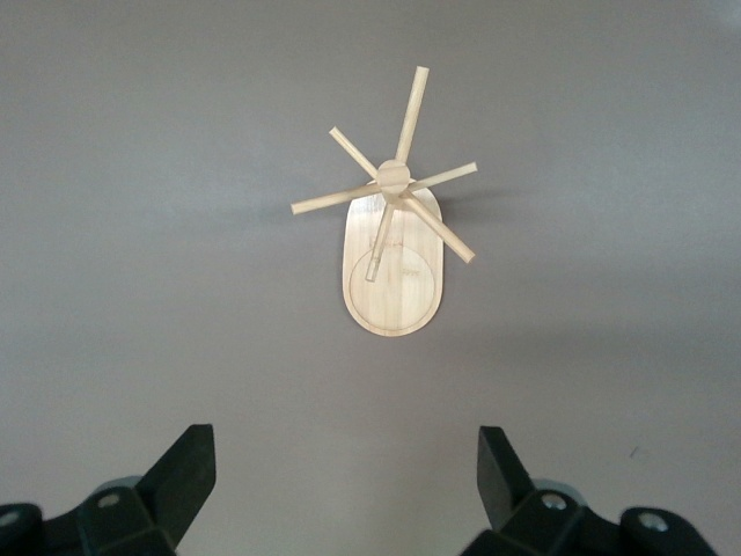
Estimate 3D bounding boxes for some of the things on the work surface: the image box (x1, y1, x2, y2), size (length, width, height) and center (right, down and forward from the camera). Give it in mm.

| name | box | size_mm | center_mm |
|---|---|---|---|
| wooden mug tree | [292, 67, 477, 337] | [227, 204, 288] | [32, -31, 474] |

